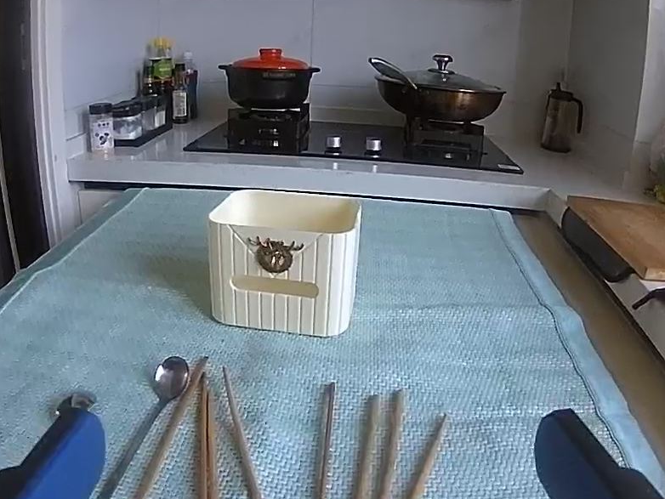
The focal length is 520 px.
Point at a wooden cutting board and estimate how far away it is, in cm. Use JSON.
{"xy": [649, 237], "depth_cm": 69.2}
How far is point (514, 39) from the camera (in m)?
1.40
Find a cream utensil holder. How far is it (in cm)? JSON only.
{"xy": [281, 252], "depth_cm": 54.9}
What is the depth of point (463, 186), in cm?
100.2
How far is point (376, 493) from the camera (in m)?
0.38
